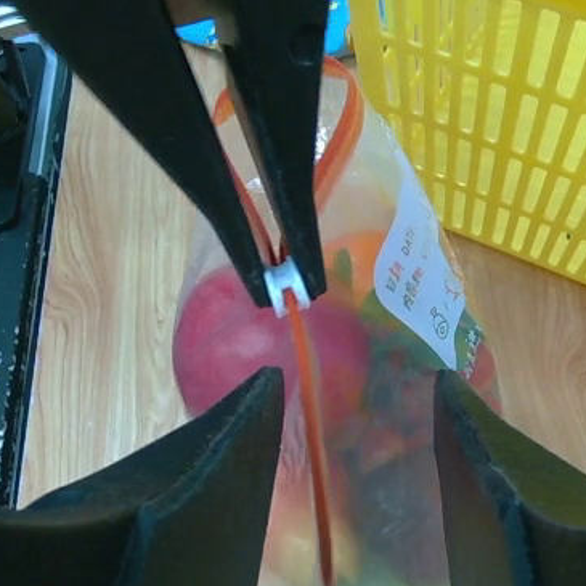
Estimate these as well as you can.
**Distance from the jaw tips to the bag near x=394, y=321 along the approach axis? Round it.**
Still 5 centimeters.

